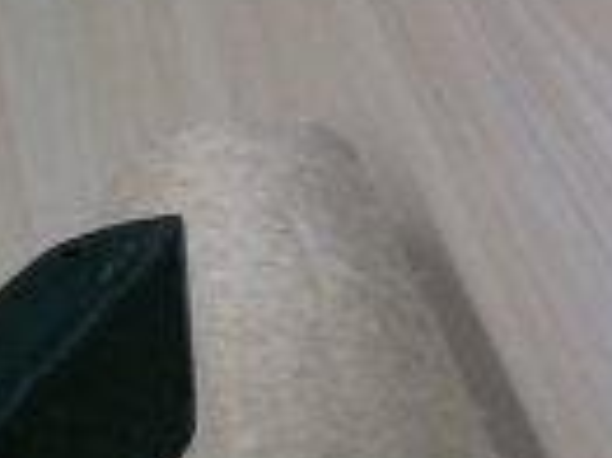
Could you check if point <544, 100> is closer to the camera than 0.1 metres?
nope

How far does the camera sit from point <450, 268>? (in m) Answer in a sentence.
The range from the camera to point <450, 268> is 0.195 metres.

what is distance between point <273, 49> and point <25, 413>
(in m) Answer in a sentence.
As the crow flies, point <273, 49> to point <25, 413> is 0.171 metres.

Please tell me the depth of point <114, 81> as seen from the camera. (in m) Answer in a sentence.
Point <114, 81> has a depth from the camera of 0.236 metres.

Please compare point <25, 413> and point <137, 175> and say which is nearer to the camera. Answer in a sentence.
Of point <25, 413> and point <137, 175>, nearest the camera position is point <25, 413>.

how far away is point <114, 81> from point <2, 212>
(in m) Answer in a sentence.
Point <2, 212> and point <114, 81> are 0.038 metres apart.

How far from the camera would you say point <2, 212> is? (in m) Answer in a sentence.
Looking through the camera, point <2, 212> is about 0.222 metres away.

